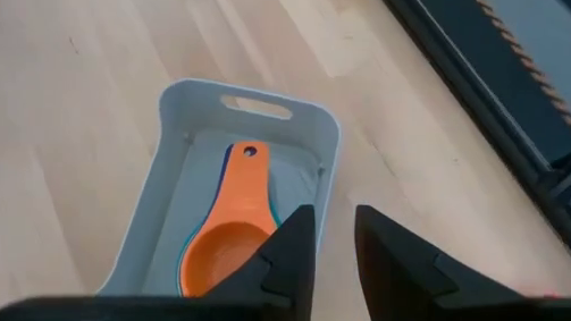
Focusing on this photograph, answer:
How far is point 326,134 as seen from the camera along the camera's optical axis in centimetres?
28.9

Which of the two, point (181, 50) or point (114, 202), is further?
point (181, 50)

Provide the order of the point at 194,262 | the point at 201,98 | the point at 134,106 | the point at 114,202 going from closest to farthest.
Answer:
the point at 194,262
the point at 201,98
the point at 114,202
the point at 134,106

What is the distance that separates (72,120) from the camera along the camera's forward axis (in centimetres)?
35.7

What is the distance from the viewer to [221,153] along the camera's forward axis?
1.126ft

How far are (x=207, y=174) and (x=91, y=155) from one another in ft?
0.36

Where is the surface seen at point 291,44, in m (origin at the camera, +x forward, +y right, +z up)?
(0.386, 0.006, 0.120)

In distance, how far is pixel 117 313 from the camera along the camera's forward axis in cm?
3.4

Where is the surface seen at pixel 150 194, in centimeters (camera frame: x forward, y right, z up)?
(28.7, -10.4, -2.6)

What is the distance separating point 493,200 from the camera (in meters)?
0.33

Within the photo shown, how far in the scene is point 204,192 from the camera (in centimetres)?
33.3

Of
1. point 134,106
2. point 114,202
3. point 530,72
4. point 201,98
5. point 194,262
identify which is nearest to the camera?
point 194,262

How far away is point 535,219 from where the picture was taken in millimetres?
324

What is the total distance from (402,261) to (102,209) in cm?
31.8

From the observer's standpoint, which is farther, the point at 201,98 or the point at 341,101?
the point at 341,101

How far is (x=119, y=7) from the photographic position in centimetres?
40.1

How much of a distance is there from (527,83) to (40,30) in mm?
1480

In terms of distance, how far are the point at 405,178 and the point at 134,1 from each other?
1.113 ft

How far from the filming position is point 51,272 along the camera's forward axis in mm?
311

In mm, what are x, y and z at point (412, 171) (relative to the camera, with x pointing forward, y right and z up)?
(340, 119, -11)

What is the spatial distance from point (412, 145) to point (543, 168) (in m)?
0.12

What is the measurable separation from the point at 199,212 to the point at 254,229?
87 mm

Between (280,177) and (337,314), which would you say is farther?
(280,177)
